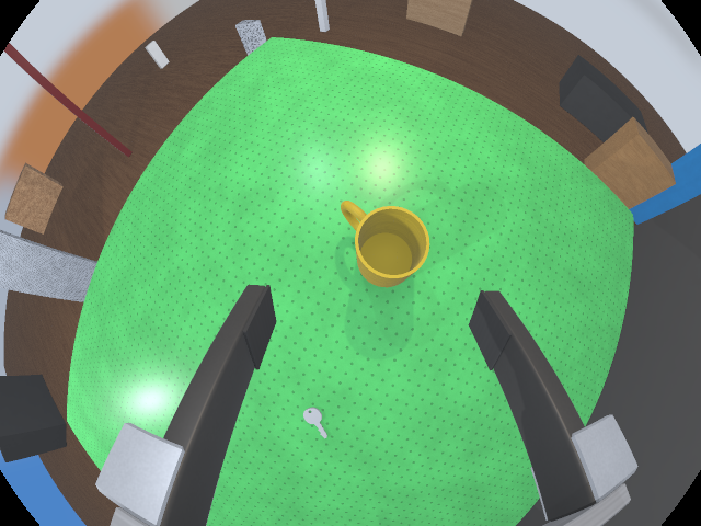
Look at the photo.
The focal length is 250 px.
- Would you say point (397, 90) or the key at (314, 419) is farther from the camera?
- point (397, 90)
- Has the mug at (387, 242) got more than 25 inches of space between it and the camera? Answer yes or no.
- no
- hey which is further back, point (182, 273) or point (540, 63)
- point (540, 63)
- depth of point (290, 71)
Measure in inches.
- around 14.9 inches
